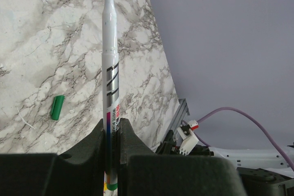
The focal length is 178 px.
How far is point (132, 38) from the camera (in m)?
0.503
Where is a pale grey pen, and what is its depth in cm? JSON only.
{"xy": [110, 61], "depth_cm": 9.9}
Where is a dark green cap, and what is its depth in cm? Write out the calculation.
Location: (57, 107)
Edges: (53, 120), (60, 95)
Apparent size = √((60 - 53)² + (120 - 95)²) = 26 px
Actual size ≈ 4.1 cm
Distance = focal length × actual size / apparent size = 178 × 4.1 / 26 = 28.1 cm
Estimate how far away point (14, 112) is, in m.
0.240
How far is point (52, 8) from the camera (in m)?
0.302
